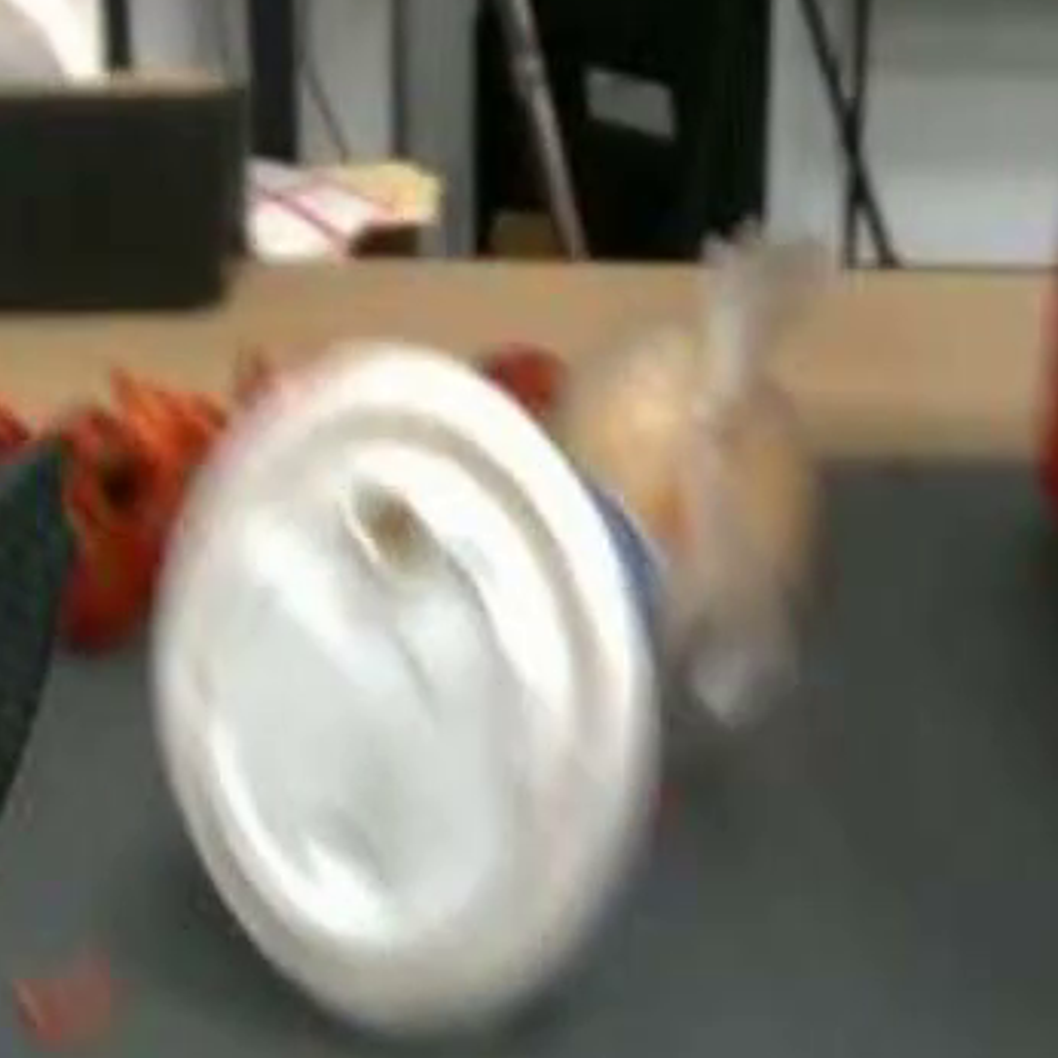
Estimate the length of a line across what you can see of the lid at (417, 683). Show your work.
True size ≈ 8.8 cm
Opposite edges: (174, 788), (635, 590)
Size in pixels = √((635 − 174)² + (788 − 590)²) = 502 px
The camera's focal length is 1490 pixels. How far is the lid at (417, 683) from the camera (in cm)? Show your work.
Depth = focal length × true size / size in pixels = 1490 × 8.8 / 502 = 26.1 cm
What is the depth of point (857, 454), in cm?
52.6
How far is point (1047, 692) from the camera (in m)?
0.378
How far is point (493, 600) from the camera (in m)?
0.255
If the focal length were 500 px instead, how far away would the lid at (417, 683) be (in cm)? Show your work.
Depth = focal length × true size / size in pixels = 500 × 8.8 / 502 = 8.8 cm
